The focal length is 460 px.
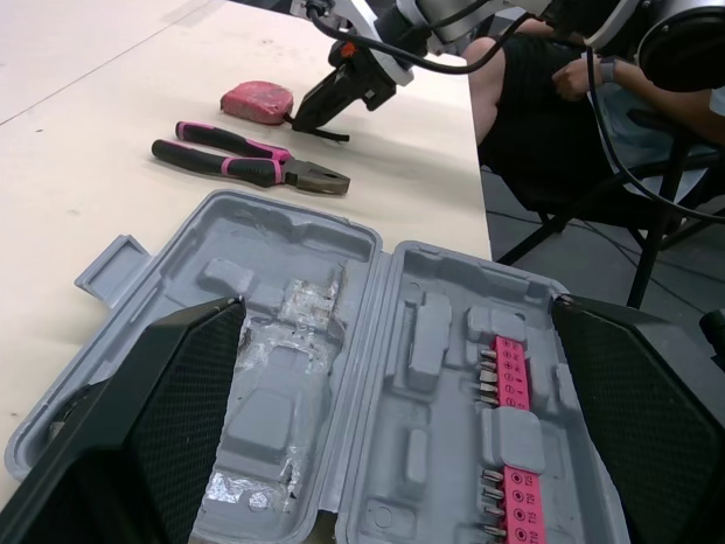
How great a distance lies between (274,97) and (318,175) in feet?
0.428

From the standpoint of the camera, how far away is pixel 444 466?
205 mm

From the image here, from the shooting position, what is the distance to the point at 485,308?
0.893 feet

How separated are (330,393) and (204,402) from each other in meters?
0.148

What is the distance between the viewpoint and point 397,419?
0.708 feet

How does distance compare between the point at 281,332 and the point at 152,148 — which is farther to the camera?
the point at 152,148

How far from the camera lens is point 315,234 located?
0.301 m

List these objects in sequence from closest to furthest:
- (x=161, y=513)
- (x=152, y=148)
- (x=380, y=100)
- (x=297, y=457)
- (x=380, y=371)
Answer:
(x=161, y=513), (x=297, y=457), (x=380, y=371), (x=152, y=148), (x=380, y=100)

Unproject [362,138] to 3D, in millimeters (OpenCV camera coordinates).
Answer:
(-1, -129, 446)

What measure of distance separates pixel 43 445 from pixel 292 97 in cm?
36.3

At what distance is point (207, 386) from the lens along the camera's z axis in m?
0.080

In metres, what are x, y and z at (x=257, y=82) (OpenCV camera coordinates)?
(-0.104, -0.187, 0.455)

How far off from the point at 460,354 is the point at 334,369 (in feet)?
0.231

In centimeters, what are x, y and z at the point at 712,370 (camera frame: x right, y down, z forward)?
(4.9, 1.4, 6.4)

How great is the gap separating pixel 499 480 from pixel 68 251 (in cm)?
26.6

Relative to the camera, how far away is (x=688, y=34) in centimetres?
29.3

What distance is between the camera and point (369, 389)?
21.7 centimetres

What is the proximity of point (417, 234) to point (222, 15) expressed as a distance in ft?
1.642

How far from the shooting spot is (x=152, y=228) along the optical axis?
30.1 centimetres

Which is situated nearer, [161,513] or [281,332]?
[161,513]

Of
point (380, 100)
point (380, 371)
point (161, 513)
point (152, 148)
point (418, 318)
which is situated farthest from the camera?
point (380, 100)

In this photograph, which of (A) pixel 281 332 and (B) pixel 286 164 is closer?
(A) pixel 281 332

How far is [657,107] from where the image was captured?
2.909 feet
